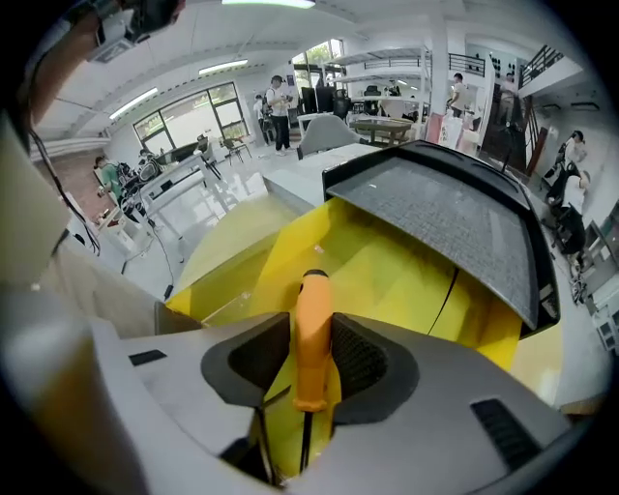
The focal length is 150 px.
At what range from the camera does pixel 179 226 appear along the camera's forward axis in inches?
71.91

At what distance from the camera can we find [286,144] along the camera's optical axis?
3378mm

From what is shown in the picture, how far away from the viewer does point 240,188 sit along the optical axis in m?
2.357

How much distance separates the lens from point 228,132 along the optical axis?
4.374m

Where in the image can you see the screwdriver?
(313,337)

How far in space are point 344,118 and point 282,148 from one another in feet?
6.571

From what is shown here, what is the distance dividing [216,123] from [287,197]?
6.568 metres

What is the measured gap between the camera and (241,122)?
4.353 metres

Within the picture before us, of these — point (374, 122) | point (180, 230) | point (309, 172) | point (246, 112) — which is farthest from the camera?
point (246, 112)

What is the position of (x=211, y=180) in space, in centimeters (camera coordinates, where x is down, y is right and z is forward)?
(-57.9, -90.4, 113.4)

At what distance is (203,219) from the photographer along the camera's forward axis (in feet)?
5.947

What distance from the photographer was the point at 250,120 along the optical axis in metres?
4.077

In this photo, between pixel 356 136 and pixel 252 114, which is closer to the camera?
pixel 356 136

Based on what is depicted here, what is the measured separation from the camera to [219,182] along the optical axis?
2.867m

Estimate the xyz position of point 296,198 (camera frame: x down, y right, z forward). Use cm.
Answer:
(-6.3, -2.0, 20.1)

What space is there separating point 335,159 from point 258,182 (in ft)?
8.069

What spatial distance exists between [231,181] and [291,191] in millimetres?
3225

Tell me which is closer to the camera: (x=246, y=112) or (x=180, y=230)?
(x=180, y=230)
